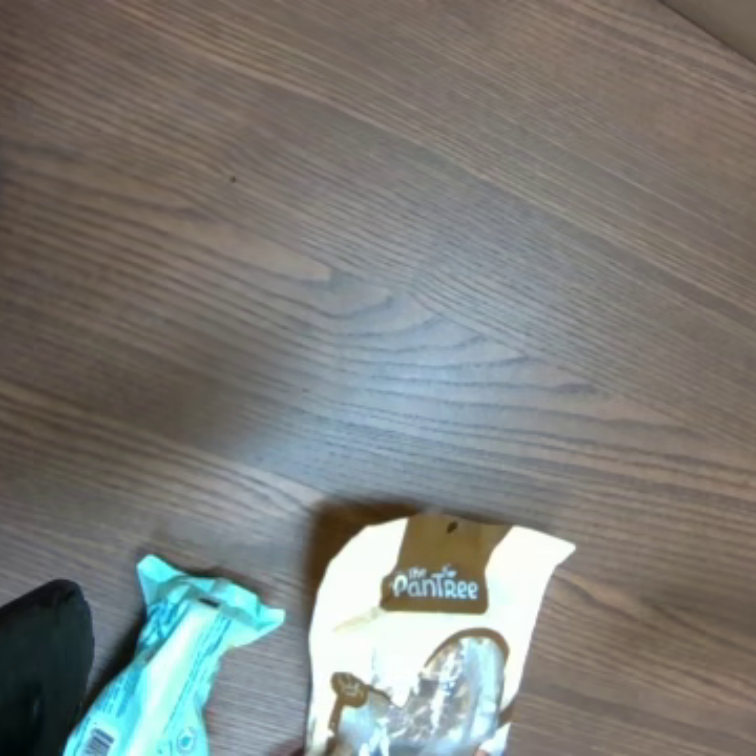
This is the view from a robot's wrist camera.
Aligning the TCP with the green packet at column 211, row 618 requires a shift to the left.
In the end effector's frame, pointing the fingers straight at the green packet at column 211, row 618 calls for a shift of 0.116 meters to the left and 0.187 meters down.
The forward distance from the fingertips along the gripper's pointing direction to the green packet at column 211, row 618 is 0.184 meters.
